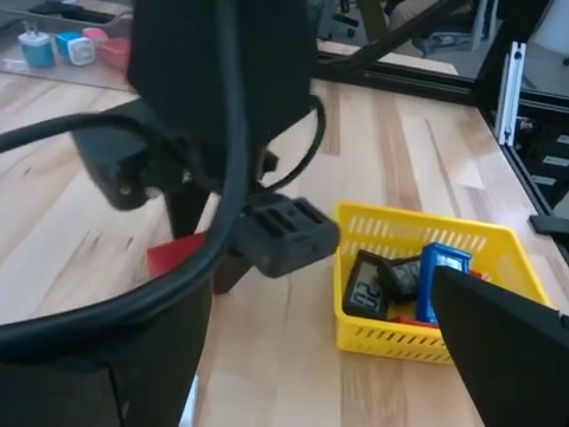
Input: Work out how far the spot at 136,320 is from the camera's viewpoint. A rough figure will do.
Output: approximately 7 centimetres
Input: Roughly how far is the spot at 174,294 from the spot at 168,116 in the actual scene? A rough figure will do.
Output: approximately 8 centimetres
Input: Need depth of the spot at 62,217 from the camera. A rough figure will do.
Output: approximately 34 centimetres
